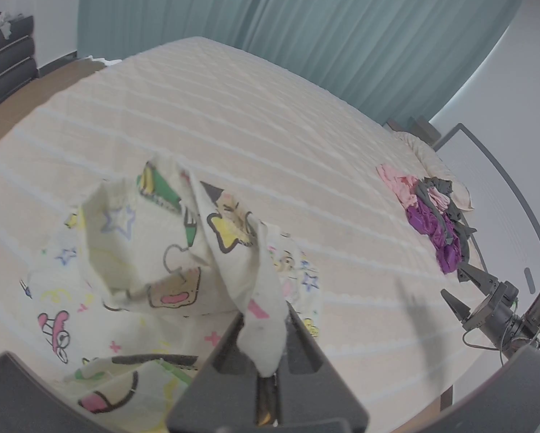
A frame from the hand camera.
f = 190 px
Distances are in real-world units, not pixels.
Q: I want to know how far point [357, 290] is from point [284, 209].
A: 0.186 metres
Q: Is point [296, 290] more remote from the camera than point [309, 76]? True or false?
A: false
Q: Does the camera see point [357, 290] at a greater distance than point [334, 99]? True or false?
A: false
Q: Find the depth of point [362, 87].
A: 1.219 metres
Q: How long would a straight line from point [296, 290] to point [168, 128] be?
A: 0.350 metres
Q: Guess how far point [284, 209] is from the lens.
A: 0.316 metres
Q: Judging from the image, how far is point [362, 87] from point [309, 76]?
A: 0.452 metres
